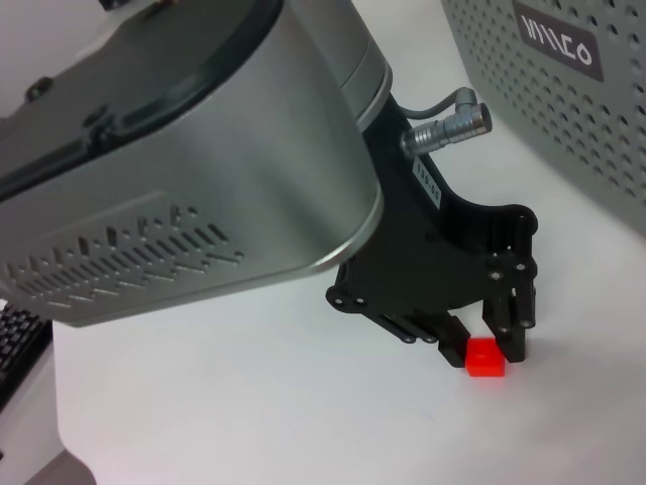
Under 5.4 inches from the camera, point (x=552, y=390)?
Nope
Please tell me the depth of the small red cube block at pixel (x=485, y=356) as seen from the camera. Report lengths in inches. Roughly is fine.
Approximately 11 inches
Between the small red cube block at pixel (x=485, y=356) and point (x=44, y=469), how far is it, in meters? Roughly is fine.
Approximately 0.56 meters
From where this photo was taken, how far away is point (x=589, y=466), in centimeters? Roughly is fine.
Approximately 24 centimeters
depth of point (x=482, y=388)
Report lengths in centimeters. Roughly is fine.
Approximately 28 centimeters
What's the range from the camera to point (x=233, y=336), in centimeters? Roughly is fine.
Approximately 37 centimeters
